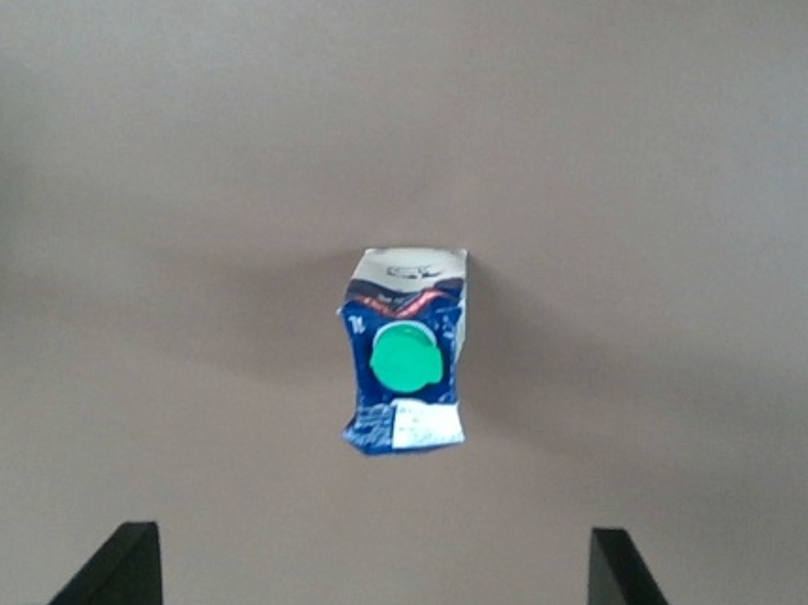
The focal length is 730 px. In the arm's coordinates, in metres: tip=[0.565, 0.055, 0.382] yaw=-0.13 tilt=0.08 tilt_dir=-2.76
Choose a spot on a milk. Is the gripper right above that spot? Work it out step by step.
Milk: pixel (409, 355)
Spot straight below the gripper: (429, 345)
Error right in the picture: about -0.010 m
Error up in the picture: about -0.004 m
Picture right, in the arm's axes = (cos(yaw), sin(yaw)) = (cos(-0.13), sin(-0.13)) = (0.992, -0.130)
Picture up, in the arm's axes = (-sin(yaw), cos(yaw)) = (0.130, 0.992)
Move = error right * picture right + error up * picture up = -0.010 * (0.992, -0.130) + (-0.004) * (0.130, 0.992) = (-0.010, -0.003) m
New position = tip + move = (0.565, 0.055) + (-0.010, -0.003) = (0.555, 0.052) m
Length of the move = sqrt((-0.010)^2 + (-0.003)^2) = 0.010 m
Lined up (within 0.02 m)? 0.010 < 0.02, so yes
